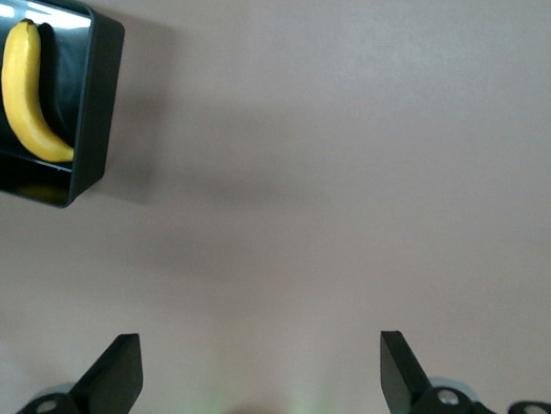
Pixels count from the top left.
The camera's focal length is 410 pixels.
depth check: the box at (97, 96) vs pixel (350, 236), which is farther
Pixel (350, 236).
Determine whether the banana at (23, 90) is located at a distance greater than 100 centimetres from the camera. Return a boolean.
False
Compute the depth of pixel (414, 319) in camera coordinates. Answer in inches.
24.8 inches.
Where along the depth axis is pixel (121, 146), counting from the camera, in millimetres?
581 millimetres.
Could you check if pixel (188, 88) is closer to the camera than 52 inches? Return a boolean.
True
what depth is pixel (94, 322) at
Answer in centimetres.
68.2 centimetres.
